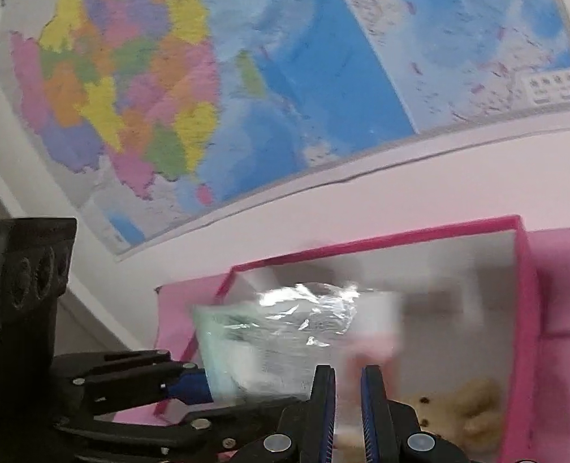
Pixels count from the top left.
Which has more distance from the camera: the spot at x=145, y=231 or the spot at x=219, y=19?
(A) the spot at x=219, y=19 (B) the spot at x=145, y=231
Answer: B
What is the Euclidean distance between the spot at x=157, y=26 and the spot at x=219, y=19?
(A) 125 millimeters (B) 82 millimeters
Answer: B
i need the depth for the spot at x=157, y=26
(A) 288 millimeters (B) 434 millimeters (C) 654 millimeters
Answer: A
What's the camera's distance to the spot at x=457, y=261?
(A) 117 millimeters (B) 221 millimeters
Answer: B
Order the spot at x=309, y=186 and the spot at x=107, y=121 by distance to the camera: which is closest?
(A) the spot at x=107, y=121 (B) the spot at x=309, y=186
Answer: B
